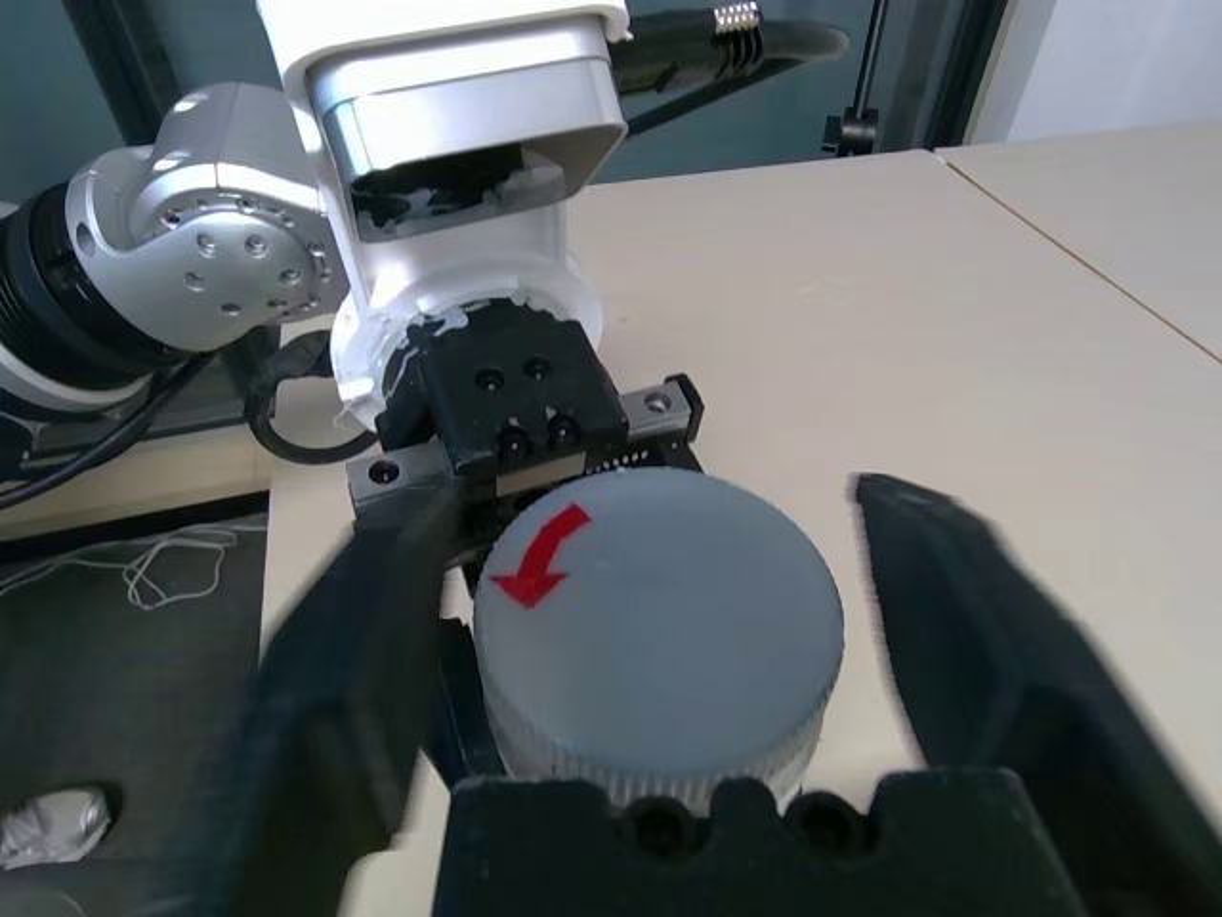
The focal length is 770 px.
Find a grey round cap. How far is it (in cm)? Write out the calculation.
Pixel: (659, 619)
Opposite edges: (476, 624), (841, 651)
Apparent size = √((841 - 476)² + (651 - 624)²) = 366 px
Real size ≈ 5.1 cm
Distance = focal length × real size / apparent size = 770 × 5.1 / 366 = 10.7 cm
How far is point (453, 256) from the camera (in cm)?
17.8
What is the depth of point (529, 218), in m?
0.176
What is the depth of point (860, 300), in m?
0.543
